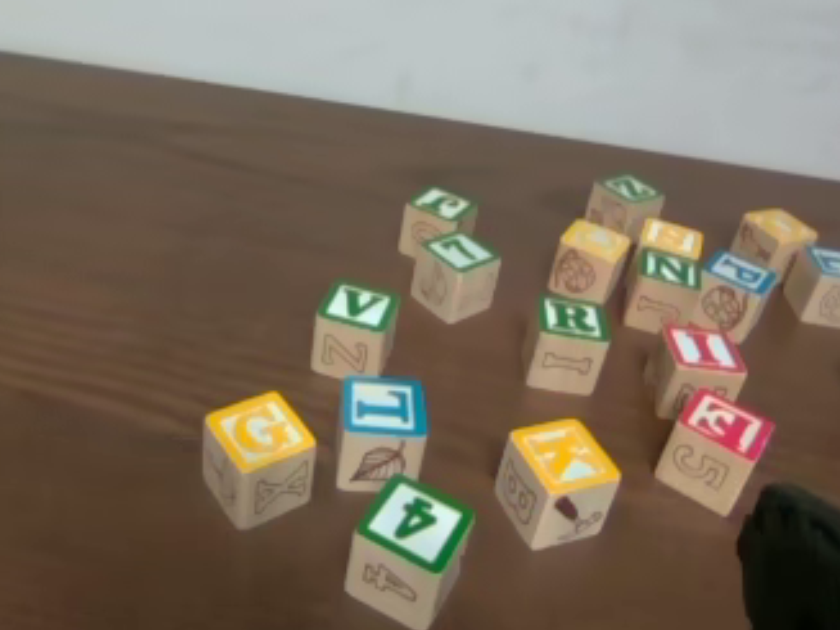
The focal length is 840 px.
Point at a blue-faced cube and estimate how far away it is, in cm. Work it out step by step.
Location: (384, 402)
Endpoints: (341, 432), (425, 437)
Span in pixels = √((425 − 341)² + (437 − 432)²) = 84 px
Real span ≈ 3.0 cm
Distance from the camera = focal length × real span ÷ span in pixels = 840 × 3.0 ÷ 84 = 30.0 cm
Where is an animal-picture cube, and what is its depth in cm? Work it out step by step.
Location: (258, 438)
Endpoints: (239, 402), (279, 516)
Span in pixels = √((279 − 239)² + (516 − 402)²) = 121 px
Real span ≈ 4.2 cm
Distance from the camera = focal length × real span ÷ span in pixels = 840 × 4.2 ÷ 121 = 29.2 cm
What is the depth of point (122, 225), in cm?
45.3
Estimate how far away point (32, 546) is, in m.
0.28
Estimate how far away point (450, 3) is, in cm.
58.0
